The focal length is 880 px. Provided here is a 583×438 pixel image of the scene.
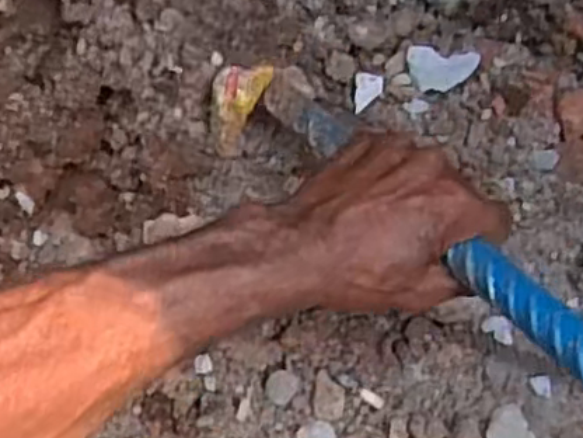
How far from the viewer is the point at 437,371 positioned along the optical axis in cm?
57.9

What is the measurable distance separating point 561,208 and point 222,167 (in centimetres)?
22.3

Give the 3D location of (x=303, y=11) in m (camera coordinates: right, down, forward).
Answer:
(0.008, -0.132, 0.565)

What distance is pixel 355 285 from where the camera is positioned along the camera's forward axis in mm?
429

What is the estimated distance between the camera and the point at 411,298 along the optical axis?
0.441 metres

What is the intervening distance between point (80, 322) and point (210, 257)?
0.228 feet

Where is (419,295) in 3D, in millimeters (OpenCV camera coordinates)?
(65, 39, 443)

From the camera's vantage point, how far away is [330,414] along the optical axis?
22.83 inches

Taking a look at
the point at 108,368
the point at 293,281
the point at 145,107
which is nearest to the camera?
the point at 108,368

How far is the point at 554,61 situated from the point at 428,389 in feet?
0.766

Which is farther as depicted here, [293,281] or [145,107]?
[145,107]

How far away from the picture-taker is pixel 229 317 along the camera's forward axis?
39.4cm

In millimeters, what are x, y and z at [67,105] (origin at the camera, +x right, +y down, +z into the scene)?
(-141, -71, 567)

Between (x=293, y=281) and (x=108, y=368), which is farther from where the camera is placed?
(x=293, y=281)

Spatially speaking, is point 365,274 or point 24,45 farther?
point 24,45

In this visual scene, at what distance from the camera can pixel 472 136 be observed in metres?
0.577

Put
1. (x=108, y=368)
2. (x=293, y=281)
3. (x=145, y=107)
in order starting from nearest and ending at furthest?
(x=108, y=368)
(x=293, y=281)
(x=145, y=107)

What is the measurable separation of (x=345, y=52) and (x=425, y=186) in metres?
0.176

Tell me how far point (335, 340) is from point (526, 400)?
131mm

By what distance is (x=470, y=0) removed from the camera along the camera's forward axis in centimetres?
56.9

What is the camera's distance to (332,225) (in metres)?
0.430

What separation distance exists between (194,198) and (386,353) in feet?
0.531

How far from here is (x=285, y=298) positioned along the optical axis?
412 millimetres
